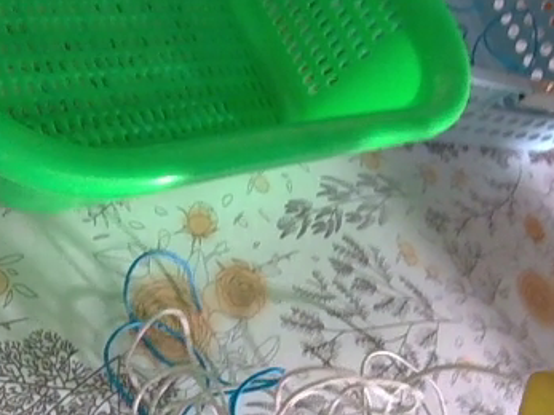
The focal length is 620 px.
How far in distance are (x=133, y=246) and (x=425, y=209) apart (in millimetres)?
200

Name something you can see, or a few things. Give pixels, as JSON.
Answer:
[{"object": "blue cord", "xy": [157, 254]}]

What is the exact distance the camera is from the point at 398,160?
1.352 ft

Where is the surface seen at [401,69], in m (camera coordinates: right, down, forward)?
(0.063, -0.071, 0.325)

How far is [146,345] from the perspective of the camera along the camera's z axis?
0.862 feet

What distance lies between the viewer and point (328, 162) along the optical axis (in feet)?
1.23

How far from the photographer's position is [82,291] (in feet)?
0.84

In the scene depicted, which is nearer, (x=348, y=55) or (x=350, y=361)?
(x=350, y=361)

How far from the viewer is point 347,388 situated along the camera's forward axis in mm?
310

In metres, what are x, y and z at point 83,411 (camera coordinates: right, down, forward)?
(-0.075, 0.079, 0.237)

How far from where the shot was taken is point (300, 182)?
356 millimetres

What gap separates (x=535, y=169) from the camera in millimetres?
493

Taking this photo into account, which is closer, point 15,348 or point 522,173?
point 15,348

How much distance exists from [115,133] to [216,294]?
3.63 inches

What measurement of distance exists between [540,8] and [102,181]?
0.45 m

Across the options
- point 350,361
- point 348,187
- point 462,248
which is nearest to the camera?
point 350,361

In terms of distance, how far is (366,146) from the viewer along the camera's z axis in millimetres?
250

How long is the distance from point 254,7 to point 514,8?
10.05 inches
